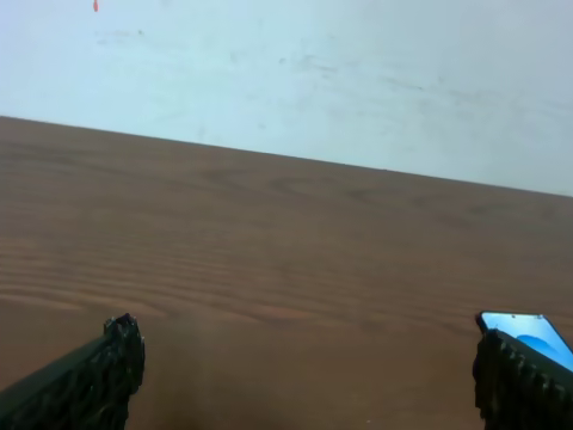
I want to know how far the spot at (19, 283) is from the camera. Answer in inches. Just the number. 12.7
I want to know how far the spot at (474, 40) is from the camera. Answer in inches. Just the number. 21.4
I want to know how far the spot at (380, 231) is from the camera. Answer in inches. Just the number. 18.7
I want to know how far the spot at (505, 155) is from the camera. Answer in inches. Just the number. 25.2
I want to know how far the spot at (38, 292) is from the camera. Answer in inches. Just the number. 12.5
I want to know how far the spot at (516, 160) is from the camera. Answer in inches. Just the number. 25.5
